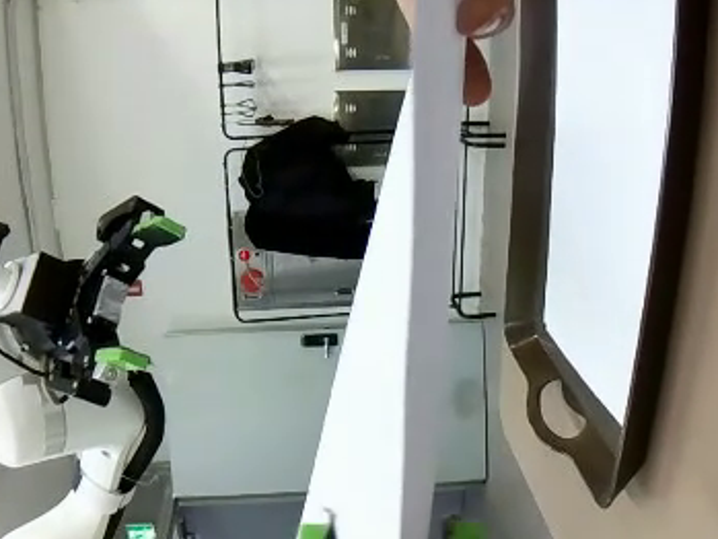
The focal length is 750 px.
distance camera point [459, 299]
Answer in a sentence. -> The camera's distance to point [459, 299] comes out to 4.58 m.
Which lies at a shorter distance from the camera: point [66, 346] or point [140, 103]? Answer in a sentence. -> In the depth comparison of point [66, 346] and point [140, 103], the closer one is point [66, 346].
What's the as-the-crow-flies distance from point [459, 299] to point [66, 346]? Answer in a sentence. -> Point [459, 299] and point [66, 346] are 4.14 m apart.
